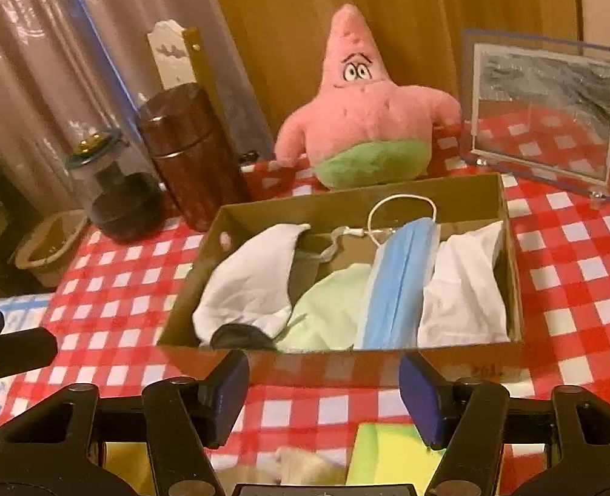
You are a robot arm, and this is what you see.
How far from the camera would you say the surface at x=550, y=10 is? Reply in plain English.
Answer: That's 46.8 centimeters.
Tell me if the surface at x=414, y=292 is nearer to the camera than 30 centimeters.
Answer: No
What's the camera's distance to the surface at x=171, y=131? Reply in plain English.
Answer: The surface at x=171, y=131 sits about 51.3 centimeters away.
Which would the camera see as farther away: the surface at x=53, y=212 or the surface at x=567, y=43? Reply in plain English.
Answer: That's the surface at x=53, y=212.
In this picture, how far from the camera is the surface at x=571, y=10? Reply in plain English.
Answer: That's 45.8 centimeters.
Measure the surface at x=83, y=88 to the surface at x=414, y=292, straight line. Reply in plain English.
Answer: About 149.2 centimeters.
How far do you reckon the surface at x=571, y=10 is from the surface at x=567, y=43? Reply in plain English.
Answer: I'd say 16.2 centimeters.
